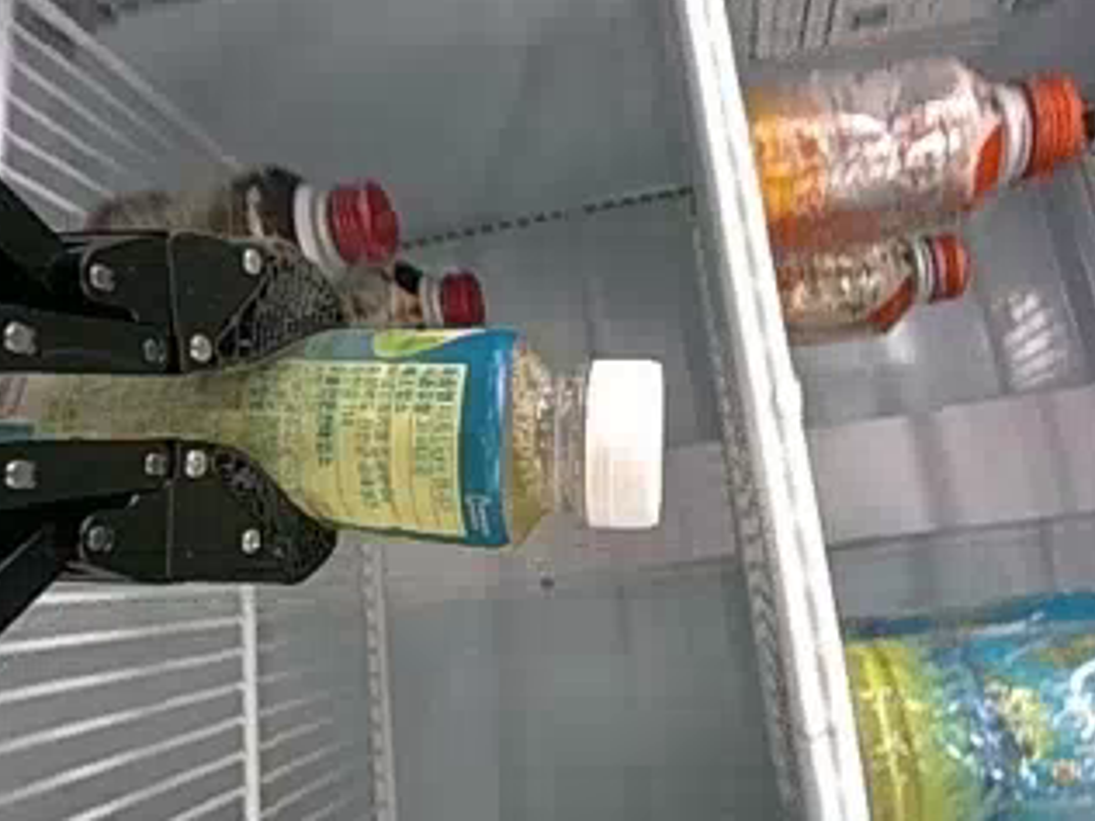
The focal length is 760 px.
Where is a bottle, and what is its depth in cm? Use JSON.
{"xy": [892, 143], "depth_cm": 27.7}
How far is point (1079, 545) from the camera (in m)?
0.508
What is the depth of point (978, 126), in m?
0.273
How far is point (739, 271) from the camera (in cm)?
22.3
